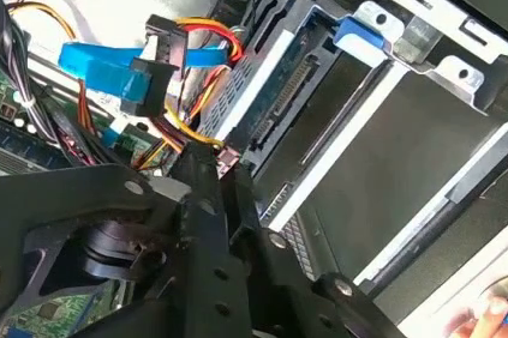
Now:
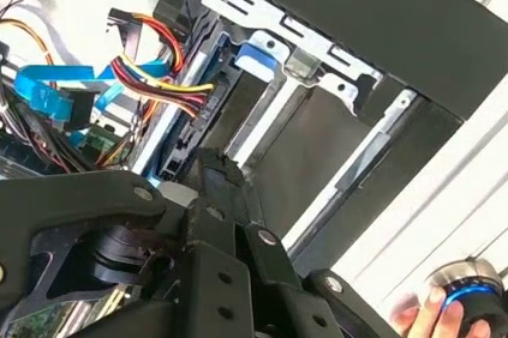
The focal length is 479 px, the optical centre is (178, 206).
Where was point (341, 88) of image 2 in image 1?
[463, 74]
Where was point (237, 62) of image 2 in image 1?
[336, 42]
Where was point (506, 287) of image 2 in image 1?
out of view
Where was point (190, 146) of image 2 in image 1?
[266, 148]
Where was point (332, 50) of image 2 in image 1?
[465, 25]
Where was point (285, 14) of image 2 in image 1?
out of view
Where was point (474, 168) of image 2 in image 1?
out of view
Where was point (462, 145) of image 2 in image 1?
out of view
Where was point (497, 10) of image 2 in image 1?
out of view
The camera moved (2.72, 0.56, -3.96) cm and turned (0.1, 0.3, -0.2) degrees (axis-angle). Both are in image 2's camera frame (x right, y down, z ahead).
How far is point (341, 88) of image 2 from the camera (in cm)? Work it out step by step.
Match in image 1: (463, 74)
Lens distortion: small
Without the rotation = (463, 74) rotated by (-0.1, -0.3, 0.2) degrees = (460, 76)
Shift in x = 460 - 341 = 119 px
Pixels from centre = 460 - 178 = 282 px
Depth = (focal length * move right - pixels from centre * move ahead) / shift = (479 * 2.72 - 282 * (-3.96)) / 119 = (1302.88 - (-1116.72)) / 119 = 2419.6 / 119 = 20.3 cm
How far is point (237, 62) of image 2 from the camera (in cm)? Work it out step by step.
Match in image 1: (336, 42)
Lens distortion: small
Without the rotation = (336, 42) rotated by (-0.1, -0.3, 0.2) degrees = (334, 44)
Shift in x = 334 - 237 = 97 px
Pixels from centre = 334 - 178 = 156 px
Depth = (focal length * move right - pixels from centre * move ahead) / shift = (479 * 2.72 - 156 * (-3.96)) / 97 = (1302.88 - (-617.76)) / 97 = 1920.64 / 97 = 19.8 cm
